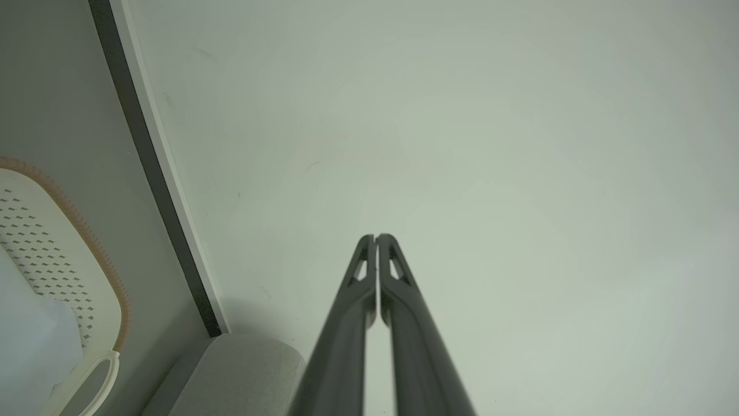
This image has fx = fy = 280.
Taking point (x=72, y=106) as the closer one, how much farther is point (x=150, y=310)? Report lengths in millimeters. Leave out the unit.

193

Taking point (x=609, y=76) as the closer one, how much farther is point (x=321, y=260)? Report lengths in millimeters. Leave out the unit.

228

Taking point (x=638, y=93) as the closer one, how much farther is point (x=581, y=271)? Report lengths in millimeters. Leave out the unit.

203

